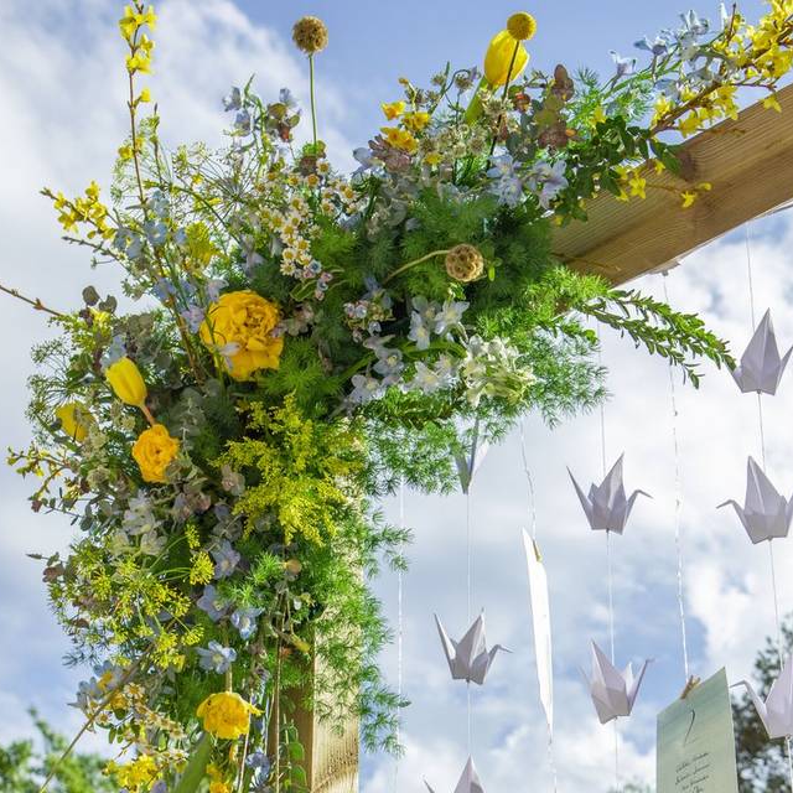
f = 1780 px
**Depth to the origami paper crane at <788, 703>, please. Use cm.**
180 centimeters

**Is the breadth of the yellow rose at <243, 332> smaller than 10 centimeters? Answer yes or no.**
yes

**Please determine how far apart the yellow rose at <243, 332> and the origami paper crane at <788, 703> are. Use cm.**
67 centimeters

